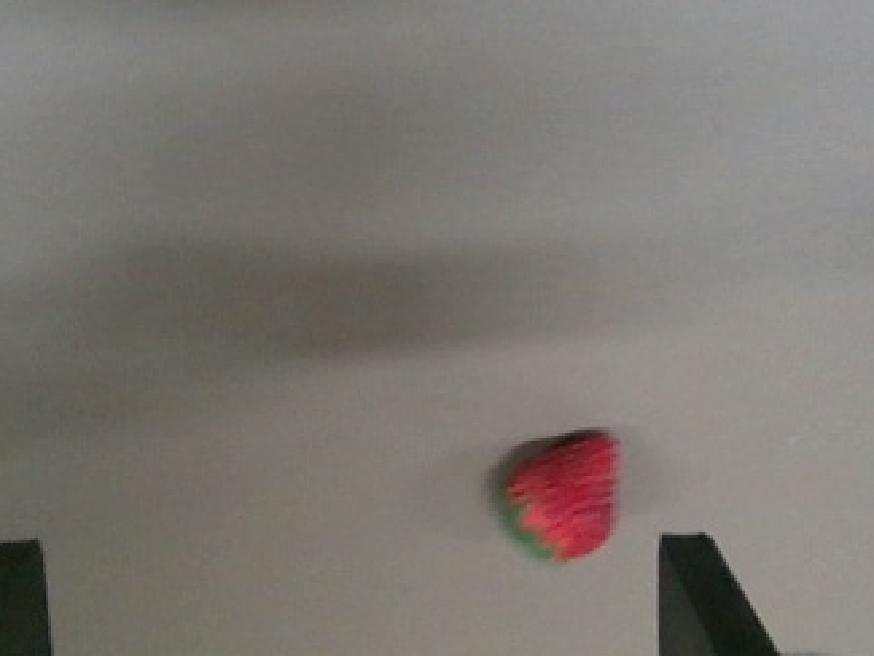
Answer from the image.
The real-world width of the red strawberry near (558, 496) is close to 3.3 centimetres.
